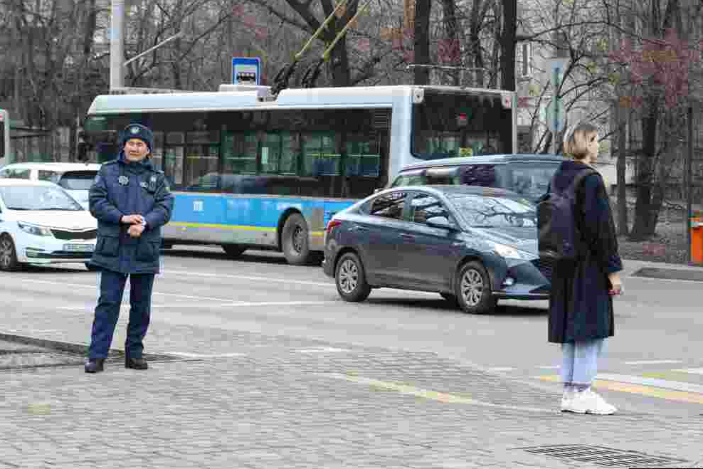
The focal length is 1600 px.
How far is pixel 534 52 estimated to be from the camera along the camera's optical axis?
49.9 metres

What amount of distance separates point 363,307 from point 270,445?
37.0ft

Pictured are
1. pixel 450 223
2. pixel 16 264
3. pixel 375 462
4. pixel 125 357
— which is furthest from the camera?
pixel 16 264

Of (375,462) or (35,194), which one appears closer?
(375,462)

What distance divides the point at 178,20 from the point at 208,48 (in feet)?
12.3

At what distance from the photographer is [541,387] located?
11.1 meters

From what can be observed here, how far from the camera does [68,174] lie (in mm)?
31531

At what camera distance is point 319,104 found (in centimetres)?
2825

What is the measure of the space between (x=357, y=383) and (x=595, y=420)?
79.2 inches

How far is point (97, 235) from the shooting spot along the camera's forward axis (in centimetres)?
1105

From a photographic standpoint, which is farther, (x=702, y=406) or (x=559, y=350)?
(x=559, y=350)

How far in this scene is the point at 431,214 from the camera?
1871 cm

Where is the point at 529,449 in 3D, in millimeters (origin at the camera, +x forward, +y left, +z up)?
(7884, -877, -1061)

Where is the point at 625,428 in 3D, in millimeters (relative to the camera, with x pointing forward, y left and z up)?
(8706, -1496, -1059)

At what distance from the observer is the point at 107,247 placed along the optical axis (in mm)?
10979

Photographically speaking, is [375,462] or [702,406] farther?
[702,406]

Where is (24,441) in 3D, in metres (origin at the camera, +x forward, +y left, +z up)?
(7.81, 1.60, -1.01)

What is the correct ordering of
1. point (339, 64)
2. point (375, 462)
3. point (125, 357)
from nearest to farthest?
point (375, 462)
point (125, 357)
point (339, 64)

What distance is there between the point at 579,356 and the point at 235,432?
2.40 meters

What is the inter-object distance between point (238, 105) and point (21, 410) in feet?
70.5

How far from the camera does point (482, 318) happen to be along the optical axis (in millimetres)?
17488

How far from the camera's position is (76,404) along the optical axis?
30.2ft

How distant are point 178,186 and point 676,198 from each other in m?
9.66
